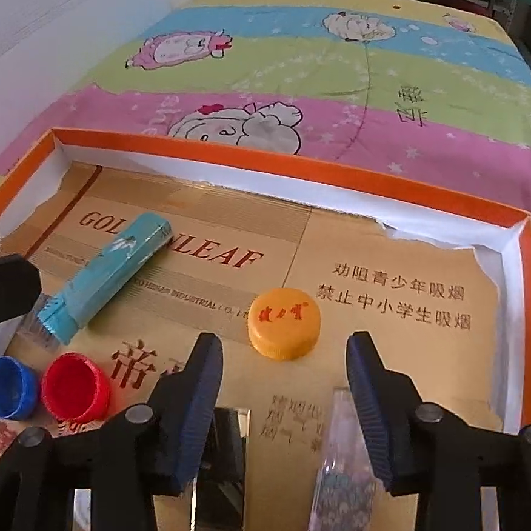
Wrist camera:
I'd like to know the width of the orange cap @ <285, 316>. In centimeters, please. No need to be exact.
around 3 cm
